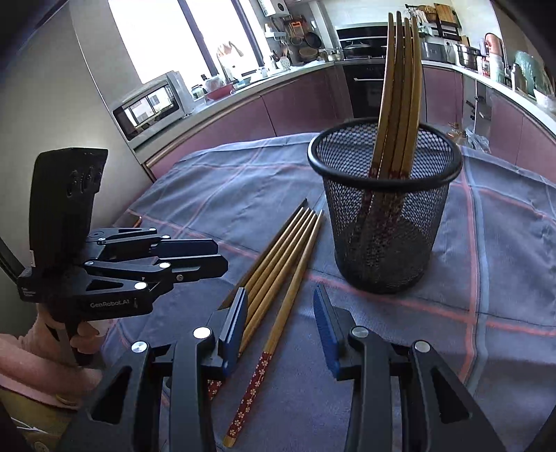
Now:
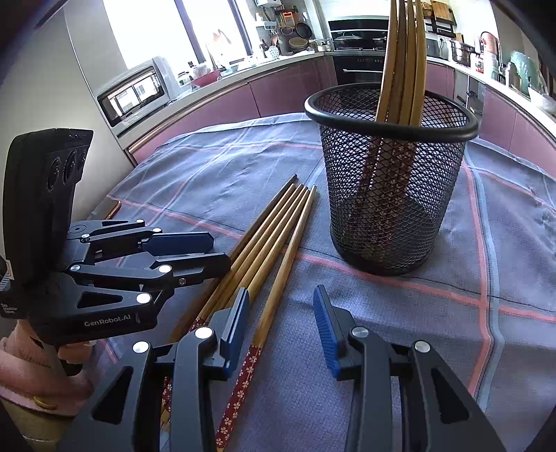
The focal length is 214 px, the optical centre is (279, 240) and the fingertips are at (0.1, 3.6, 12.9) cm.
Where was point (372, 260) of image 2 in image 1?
[369, 281]
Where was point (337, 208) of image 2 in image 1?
[339, 235]
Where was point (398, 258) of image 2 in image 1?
[392, 279]
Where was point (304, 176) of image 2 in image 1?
[313, 200]
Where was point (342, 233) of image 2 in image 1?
[344, 256]
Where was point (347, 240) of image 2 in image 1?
[348, 262]
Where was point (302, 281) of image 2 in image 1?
[308, 298]
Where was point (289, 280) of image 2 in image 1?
[297, 297]
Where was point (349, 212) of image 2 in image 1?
[349, 239]
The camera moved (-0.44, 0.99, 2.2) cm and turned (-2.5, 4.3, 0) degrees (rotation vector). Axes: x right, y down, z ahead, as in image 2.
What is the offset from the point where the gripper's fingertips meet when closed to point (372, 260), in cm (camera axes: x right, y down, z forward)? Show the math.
In image 1: (369, 281)
Lens distortion: small
Without the rotation = (369, 281) rotated by (2.5, -4.3, 0) degrees = (350, 270)
Disparity in x = 350 - 372 = -22 px
Pixels from centre = 350 - 279 = 71 px
Depth = (focal length · move right - pixels from centre · move ahead) / disparity = (214 · (-0.44) - 71 · 2.2) / (-22) = (-94.16 - 156.2) / (-22) = -250.36 / (-22) = 11.4 cm
Right of the camera ≈ 5.3 cm
Down from the camera ≈ 1.2 cm
Offset = (right, down, depth) - fingertips = (5.3, 1.2, 11.4) - (0.1, 3.6, 12.9) = (5.2, -2.4, -1.5) cm
Would closing now pinch that exact spot? no
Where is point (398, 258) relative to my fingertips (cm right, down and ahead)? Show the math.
In image 1: (392, 279)
Lens distortion: large, but it has little effect on this depth
Without the rotation = (392, 279) rotated by (2.5, -4.3, 0) degrees = (372, 268)
Disparity in x = 372 - 398 = -26 px
Pixels from centre = 372 - 279 = 93 px
Depth = (focal length · move right - pixels from centre · move ahead) / disparity = (214 · (-0.44) - 93 · 2.2) / (-26) = (-94.16 - 204.6) / (-26) = -298.76 / (-26) = 11.5 cm
Right of the camera ≈ 7.2 cm
Down from the camera ≈ 1.1 cm
Offset = (right, down, depth) - fingertips = (7.2, 1.1, 11.5) - (0.1, 3.6, 12.9) = (7.1, -2.5, -1.4) cm
Would closing now pinch that exact spot? no
